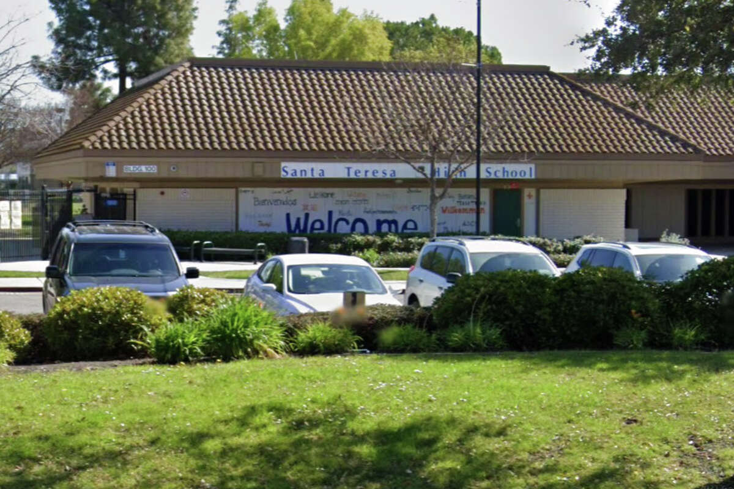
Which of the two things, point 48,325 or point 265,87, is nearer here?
point 48,325

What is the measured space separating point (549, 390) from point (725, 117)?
3668cm

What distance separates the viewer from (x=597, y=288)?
1183 centimetres

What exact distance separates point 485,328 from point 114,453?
5324mm

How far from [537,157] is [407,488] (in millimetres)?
29108

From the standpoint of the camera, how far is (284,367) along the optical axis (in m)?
9.47

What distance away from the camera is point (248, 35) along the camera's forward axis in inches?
2977

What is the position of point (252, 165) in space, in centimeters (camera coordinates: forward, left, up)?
(3325, 378, 261)

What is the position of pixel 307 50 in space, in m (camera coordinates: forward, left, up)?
(68.12, 4.02, 13.10)

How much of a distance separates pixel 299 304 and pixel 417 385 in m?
5.14

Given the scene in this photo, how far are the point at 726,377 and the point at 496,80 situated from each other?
101 feet

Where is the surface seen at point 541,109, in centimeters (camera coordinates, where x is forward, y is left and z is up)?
(3816, -660, 510)

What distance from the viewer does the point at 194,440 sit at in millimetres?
7426

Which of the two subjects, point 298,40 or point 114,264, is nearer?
point 114,264

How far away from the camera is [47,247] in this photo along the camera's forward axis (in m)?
33.0

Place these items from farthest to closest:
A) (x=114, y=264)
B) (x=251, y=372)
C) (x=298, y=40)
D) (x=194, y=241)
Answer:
1. (x=298, y=40)
2. (x=194, y=241)
3. (x=114, y=264)
4. (x=251, y=372)

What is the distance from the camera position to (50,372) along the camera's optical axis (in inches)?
366

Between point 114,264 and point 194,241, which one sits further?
point 194,241

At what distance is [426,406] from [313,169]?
2582 centimetres

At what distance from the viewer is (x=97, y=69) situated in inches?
2515

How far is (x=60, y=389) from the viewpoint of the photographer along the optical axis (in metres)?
8.42

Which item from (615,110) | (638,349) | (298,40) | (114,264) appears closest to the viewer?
(638,349)

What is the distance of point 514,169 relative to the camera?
34.9 m
